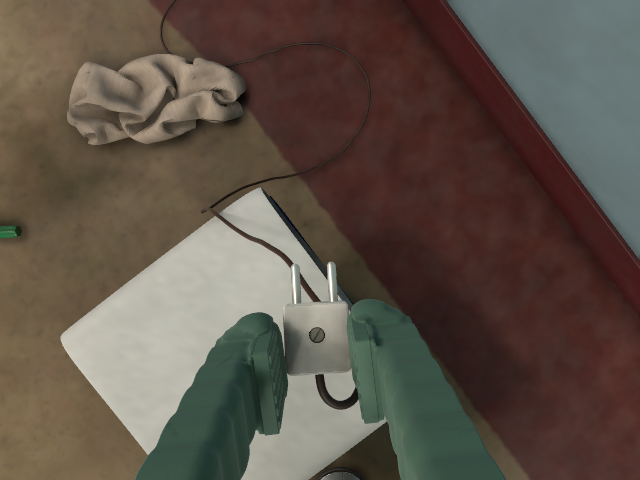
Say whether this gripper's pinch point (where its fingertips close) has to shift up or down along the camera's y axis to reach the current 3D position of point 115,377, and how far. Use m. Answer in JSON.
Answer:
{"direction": "down", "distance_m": 0.098}

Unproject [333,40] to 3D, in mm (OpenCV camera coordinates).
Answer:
(22, -332, 879)

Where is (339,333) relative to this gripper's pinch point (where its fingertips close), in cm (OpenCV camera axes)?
(1.0, -0.9, 0.3)

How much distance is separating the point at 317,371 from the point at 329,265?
47 mm

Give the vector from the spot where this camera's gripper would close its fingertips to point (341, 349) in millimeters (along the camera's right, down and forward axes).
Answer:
(11, -2, 2)

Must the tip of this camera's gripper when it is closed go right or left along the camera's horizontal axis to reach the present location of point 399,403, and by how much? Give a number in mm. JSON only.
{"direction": "right", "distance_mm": 23}

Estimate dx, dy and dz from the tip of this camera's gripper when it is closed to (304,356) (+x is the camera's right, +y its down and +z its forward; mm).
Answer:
(-6, 1, 2)

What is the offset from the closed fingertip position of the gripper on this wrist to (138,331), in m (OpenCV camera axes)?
(-0.194, 0.048, 0.340)

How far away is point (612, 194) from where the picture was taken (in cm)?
71.3

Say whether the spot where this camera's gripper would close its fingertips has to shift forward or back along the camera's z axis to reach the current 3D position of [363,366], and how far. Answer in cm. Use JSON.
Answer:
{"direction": "back", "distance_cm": 3.6}

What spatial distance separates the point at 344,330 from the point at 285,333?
0.026 m

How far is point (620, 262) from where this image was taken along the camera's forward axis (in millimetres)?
812

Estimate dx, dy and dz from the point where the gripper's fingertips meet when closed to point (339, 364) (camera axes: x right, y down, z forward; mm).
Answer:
(10, 4, 1)

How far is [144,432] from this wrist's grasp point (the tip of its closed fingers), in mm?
424

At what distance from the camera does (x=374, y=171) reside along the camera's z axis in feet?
2.911

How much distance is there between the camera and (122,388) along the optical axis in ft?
1.871

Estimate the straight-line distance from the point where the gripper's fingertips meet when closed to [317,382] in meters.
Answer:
0.014

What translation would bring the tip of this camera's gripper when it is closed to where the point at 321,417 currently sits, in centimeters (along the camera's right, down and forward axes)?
(0.3, 14.1, 33.9)

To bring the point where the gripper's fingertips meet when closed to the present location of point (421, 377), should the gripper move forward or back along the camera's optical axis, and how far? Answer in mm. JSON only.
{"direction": "back", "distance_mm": 70}
